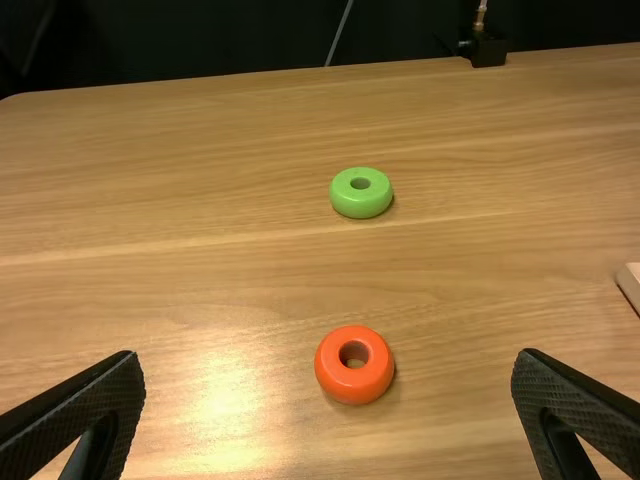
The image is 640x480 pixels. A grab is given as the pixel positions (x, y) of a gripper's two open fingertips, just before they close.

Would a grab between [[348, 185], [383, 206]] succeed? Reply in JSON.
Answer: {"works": false, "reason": "too_narrow"}

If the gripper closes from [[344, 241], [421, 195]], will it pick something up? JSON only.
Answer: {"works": false, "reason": "slips"}

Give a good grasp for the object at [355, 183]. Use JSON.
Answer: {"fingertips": [[317, 198], [404, 199]]}

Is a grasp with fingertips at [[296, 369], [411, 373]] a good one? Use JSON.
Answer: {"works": true}

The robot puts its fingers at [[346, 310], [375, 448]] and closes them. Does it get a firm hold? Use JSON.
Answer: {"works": true}

